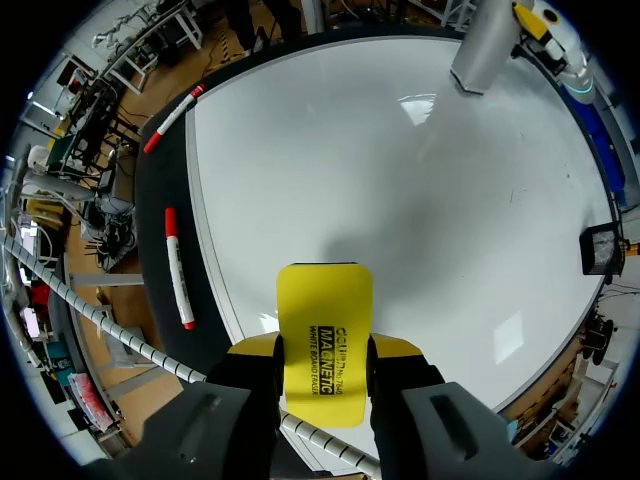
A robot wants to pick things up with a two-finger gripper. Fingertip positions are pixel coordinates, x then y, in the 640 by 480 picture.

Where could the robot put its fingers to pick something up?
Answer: [[169, 269], [188, 262]]

